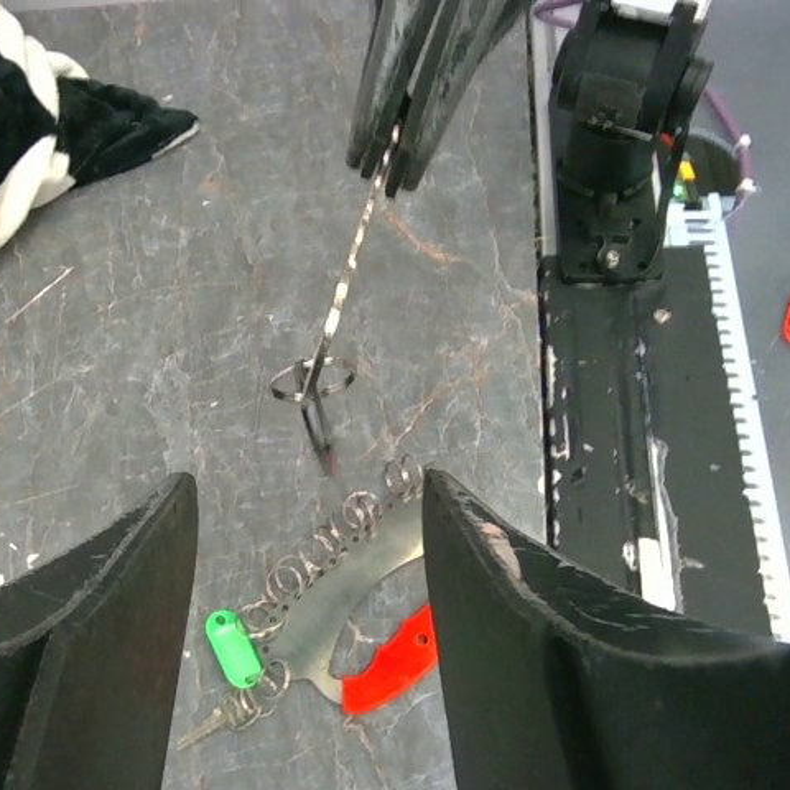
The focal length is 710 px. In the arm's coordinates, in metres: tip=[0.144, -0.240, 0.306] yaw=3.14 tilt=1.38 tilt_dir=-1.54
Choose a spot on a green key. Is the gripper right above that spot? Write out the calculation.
Green key: pixel (229, 641)
Where the gripper would land: (403, 670)
Error right in the picture ~ -0.102 m
Error up in the picture ~ 0.019 m
Picture right, in the arm's axes = (cos(yaw), sin(yaw)) = (cos(3.14), sin(3.14)) = (-1.000, 0.002)
Picture up, in the arm's axes = (-sin(yaw), cos(yaw)) = (-0.002, -1.000)
Move = error right * picture right + error up * picture up = -0.102 * (-1.000, 0.002) + 0.019 * (-0.002, -1.000) = (0.102, -0.019) m
Goal = tip + move = (0.144, -0.240) + (0.102, -0.019) = (0.246, -0.259) m
Distance to move = sqrt(0.102**2 + (-0.019)**2) = 0.104 m
Lined up (within 0.02 m)? 0.104 >= 0.02, so no
